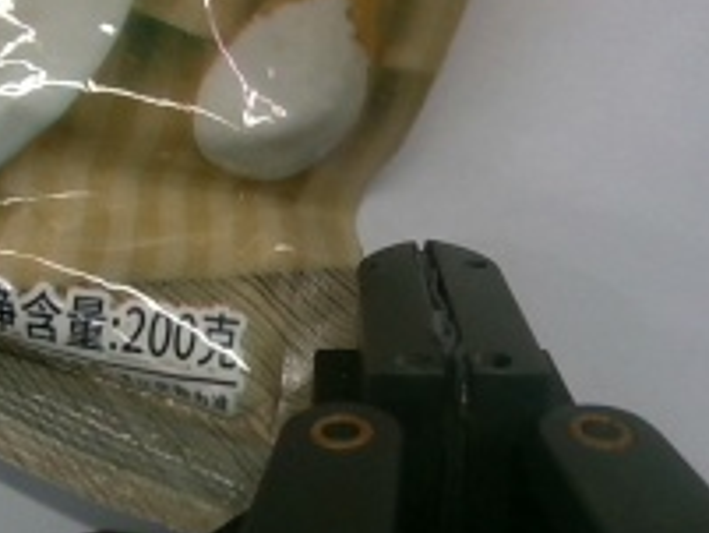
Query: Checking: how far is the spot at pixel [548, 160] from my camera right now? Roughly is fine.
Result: 14 centimeters
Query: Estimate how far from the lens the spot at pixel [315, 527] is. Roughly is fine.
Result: 6 centimeters
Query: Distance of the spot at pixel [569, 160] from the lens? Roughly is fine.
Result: 14 centimeters
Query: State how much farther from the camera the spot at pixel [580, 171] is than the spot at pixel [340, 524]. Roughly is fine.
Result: 7 centimeters
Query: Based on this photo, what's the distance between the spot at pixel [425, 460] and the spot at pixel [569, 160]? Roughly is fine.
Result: 8 centimeters
